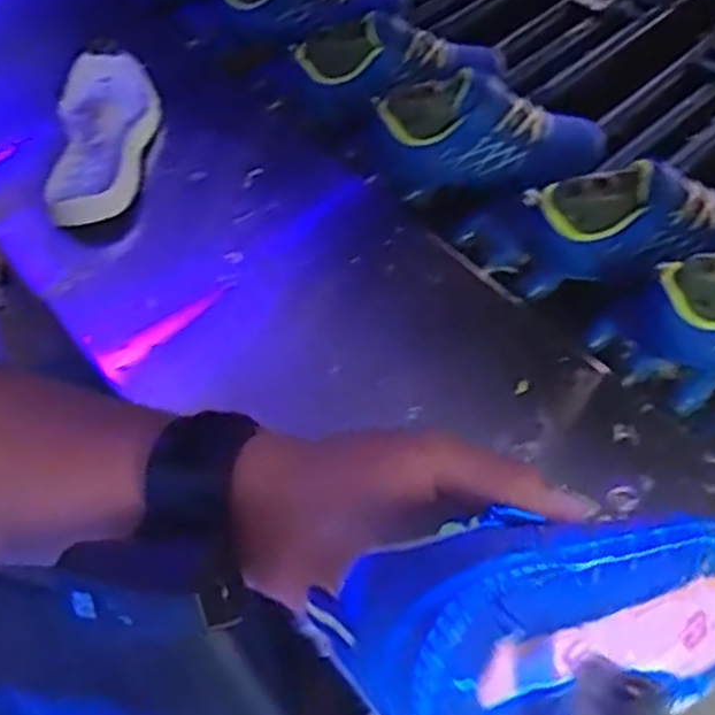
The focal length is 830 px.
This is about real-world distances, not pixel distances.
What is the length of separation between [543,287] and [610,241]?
68 mm

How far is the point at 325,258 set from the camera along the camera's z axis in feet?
2.03

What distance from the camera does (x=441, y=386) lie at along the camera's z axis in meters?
0.54

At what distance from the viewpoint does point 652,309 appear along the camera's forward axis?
558mm

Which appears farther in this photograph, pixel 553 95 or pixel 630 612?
pixel 553 95

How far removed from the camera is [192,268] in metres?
0.62

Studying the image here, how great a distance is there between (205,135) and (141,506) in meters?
0.45

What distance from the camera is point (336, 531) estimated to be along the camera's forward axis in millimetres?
329

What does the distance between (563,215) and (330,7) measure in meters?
0.34

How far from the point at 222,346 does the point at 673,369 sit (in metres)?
0.32

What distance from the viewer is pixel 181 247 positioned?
64.4 centimetres

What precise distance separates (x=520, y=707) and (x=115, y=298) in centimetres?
46.4

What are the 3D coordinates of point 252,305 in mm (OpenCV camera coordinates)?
(-76, -39, 617)

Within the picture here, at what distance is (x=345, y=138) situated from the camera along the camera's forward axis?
0.74 m

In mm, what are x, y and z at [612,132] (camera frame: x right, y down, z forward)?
(223, -197, 697)

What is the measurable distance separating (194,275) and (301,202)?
10.1 centimetres

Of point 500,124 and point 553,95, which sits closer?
point 500,124

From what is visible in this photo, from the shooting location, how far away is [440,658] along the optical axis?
0.23 metres

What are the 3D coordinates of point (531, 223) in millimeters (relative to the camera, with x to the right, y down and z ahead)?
(135, -104, 626)

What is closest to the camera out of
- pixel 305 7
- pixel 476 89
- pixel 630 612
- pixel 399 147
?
pixel 630 612

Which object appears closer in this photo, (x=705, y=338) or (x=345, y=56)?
(x=705, y=338)

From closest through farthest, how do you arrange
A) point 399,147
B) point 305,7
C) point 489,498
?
1. point 489,498
2. point 399,147
3. point 305,7

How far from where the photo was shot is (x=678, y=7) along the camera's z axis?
76.4cm
